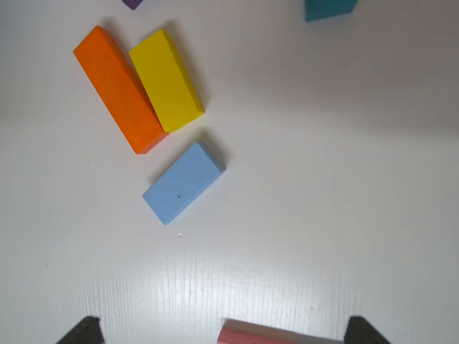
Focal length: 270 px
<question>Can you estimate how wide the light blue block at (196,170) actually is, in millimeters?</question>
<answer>29 mm</answer>
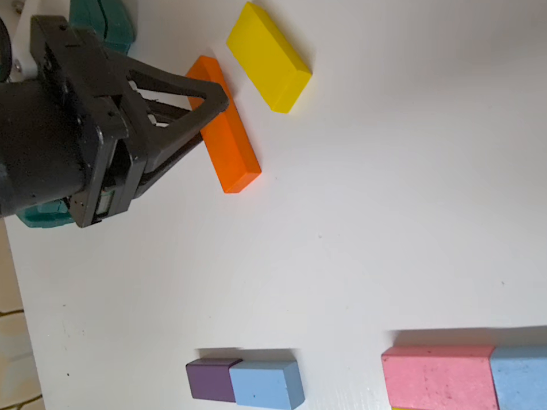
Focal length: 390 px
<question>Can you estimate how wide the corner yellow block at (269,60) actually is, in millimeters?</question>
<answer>32 mm</answer>
